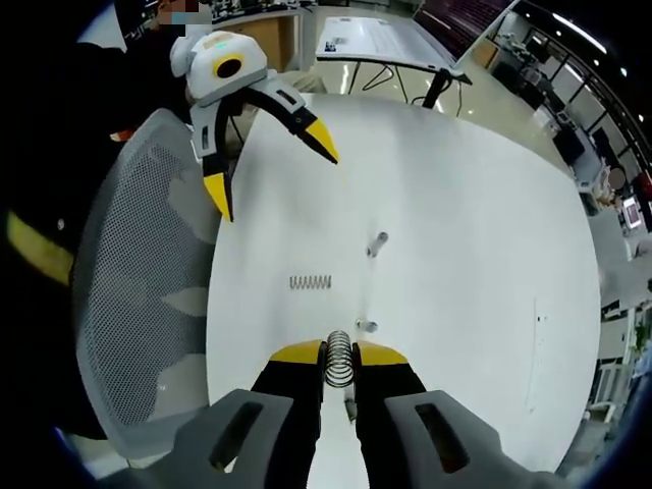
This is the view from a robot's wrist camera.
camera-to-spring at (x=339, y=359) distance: 11.0 centimeters.
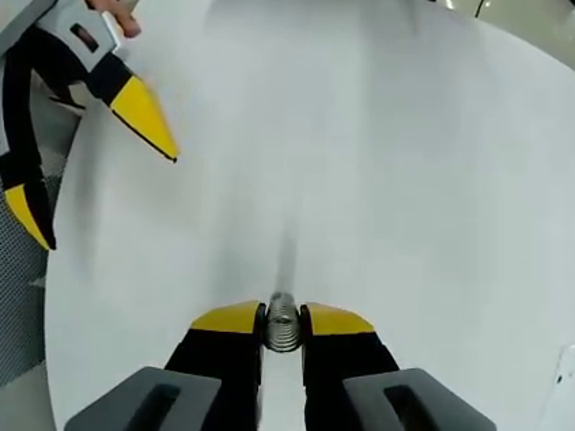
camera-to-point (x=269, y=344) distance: 10.4 centimeters.
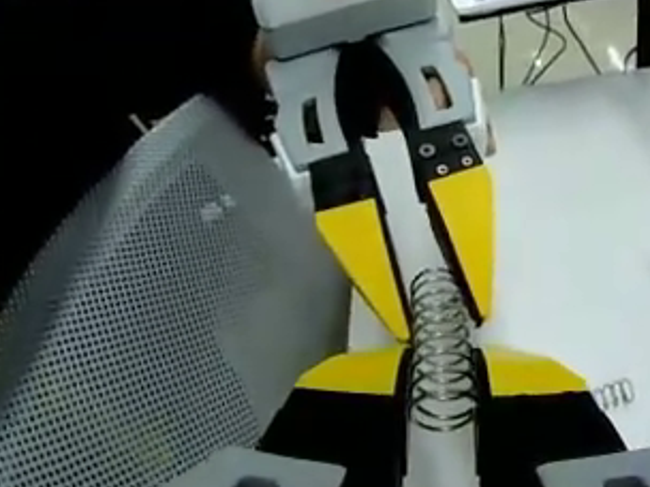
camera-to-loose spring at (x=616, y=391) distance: 21.5 centimeters.
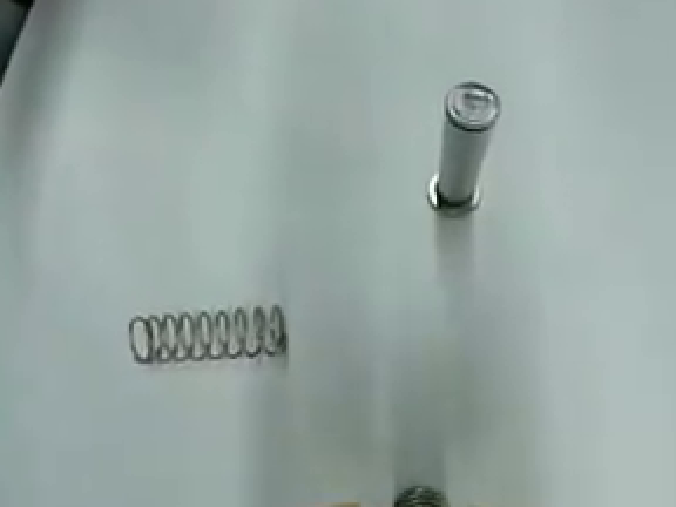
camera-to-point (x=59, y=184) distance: 18.4 centimeters.
